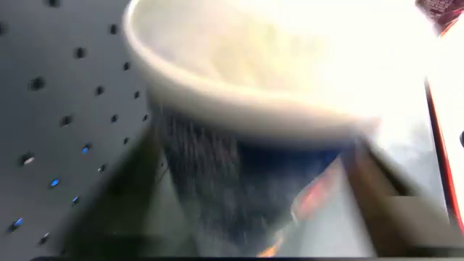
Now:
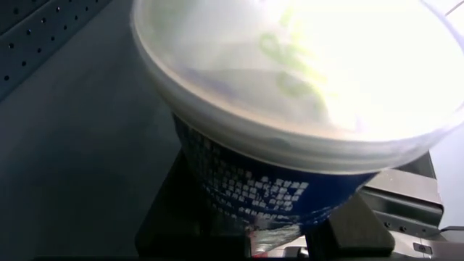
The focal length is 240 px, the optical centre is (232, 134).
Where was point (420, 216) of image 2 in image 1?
out of view
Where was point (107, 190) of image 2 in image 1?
out of view
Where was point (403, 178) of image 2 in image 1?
out of view
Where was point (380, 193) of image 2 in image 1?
out of view
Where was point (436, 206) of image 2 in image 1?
out of view
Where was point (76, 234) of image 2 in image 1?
out of view
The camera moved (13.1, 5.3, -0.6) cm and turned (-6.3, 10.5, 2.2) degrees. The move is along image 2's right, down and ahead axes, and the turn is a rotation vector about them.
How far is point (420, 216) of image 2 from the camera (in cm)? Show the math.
In image 1: out of view, so can't triangulate
Depth: about 42.2 cm
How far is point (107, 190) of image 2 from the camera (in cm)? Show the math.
In image 1: out of view, so can't triangulate
Depth: about 21.9 cm
